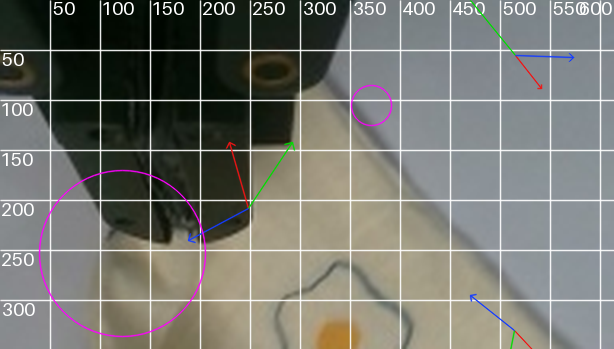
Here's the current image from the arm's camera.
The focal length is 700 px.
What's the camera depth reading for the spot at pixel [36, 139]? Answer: 123 mm
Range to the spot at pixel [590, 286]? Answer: 153 mm
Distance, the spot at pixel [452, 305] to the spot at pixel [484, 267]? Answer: 10 mm
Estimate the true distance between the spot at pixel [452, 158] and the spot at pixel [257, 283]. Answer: 44 mm
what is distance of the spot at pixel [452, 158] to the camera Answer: 136 mm
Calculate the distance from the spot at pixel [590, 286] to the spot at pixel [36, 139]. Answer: 117 mm
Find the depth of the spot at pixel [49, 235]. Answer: 129 mm
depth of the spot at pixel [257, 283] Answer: 132 mm
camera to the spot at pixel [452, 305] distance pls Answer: 138 mm
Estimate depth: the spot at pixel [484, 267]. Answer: 140 mm
